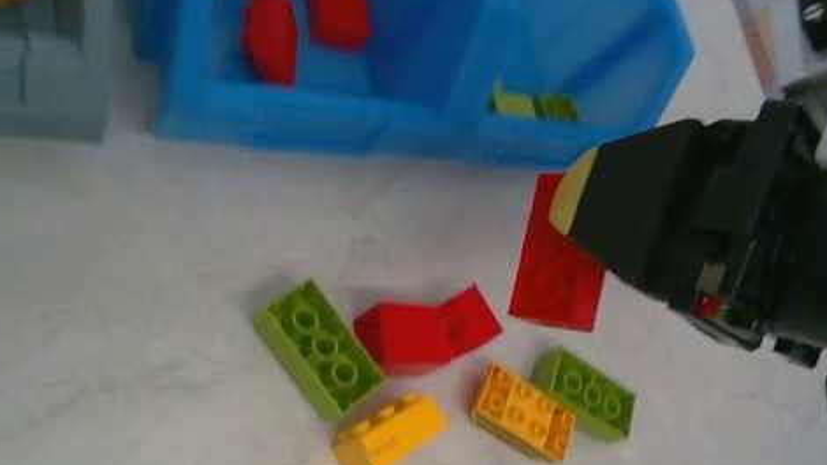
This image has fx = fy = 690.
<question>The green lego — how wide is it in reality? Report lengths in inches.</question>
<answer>About 1.4 in.</answer>
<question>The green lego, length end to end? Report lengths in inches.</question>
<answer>About 2.5 in.</answer>
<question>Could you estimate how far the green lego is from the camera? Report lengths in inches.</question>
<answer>About 13.5 in.</answer>
